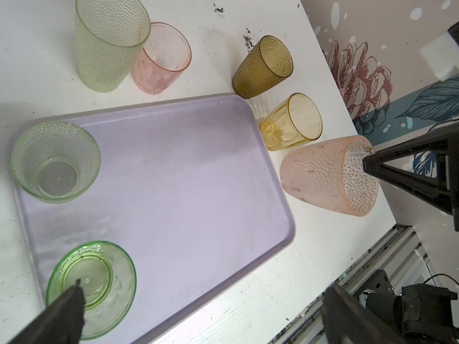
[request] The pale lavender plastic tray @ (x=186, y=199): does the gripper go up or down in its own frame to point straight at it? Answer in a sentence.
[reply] To aim directly at the pale lavender plastic tray @ (x=186, y=199), the end effector must shift, in its own frame, down.
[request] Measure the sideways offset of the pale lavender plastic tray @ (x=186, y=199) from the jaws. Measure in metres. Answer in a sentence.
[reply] The lateral offset of the pale lavender plastic tray @ (x=186, y=199) from the gripper fingertips is 0.022 m left.
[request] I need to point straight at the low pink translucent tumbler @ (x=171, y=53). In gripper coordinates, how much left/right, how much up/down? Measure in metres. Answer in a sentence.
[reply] The sideways and vertical offset from the gripper's axis to the low pink translucent tumbler @ (x=171, y=53) is 0.045 m left and 0.041 m up.
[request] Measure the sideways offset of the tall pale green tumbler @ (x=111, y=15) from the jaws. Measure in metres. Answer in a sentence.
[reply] The lateral offset of the tall pale green tumbler @ (x=111, y=15) from the gripper fingertips is 0.110 m left.
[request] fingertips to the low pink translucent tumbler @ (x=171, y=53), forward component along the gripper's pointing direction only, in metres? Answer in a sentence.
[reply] Depth-wise, along the approach, the low pink translucent tumbler @ (x=171, y=53) lies in front of the fingers by 0.353 m.
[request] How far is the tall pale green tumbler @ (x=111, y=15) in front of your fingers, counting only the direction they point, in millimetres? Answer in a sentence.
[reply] The approach-axis offset between the TCP and the tall pale green tumbler @ (x=111, y=15) is 292 mm.
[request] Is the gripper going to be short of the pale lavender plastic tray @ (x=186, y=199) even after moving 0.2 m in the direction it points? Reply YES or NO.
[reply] YES
